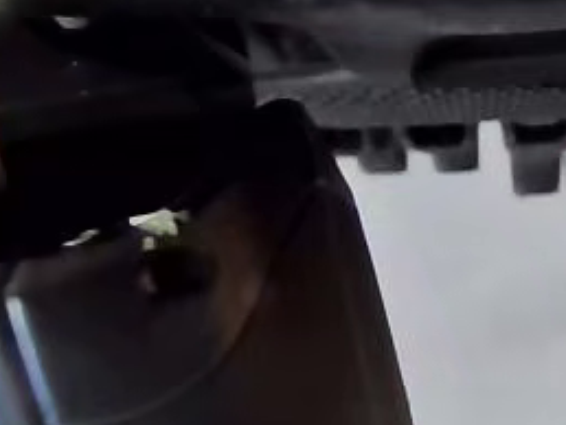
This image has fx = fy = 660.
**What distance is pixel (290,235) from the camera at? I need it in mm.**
66

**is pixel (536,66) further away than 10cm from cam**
No.

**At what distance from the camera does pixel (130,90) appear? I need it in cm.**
7.5

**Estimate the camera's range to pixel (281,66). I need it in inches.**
3.0

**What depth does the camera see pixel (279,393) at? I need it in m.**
0.063

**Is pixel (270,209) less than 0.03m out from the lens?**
No.

